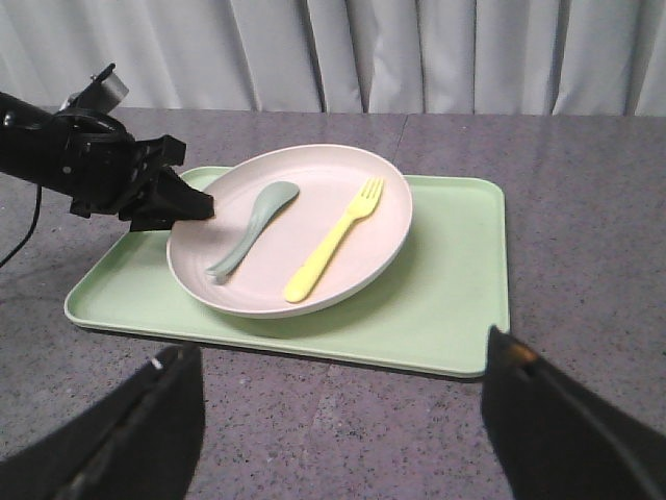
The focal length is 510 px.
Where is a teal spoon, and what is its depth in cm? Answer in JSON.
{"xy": [278, 193], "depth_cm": 55.6}
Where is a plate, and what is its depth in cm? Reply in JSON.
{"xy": [329, 172], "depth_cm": 56.3}
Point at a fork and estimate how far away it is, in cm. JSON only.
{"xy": [302, 283], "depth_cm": 44.7}
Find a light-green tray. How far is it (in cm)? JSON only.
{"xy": [424, 317], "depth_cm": 41.4}
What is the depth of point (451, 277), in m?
0.448
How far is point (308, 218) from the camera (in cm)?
53.5
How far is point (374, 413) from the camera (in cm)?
35.2
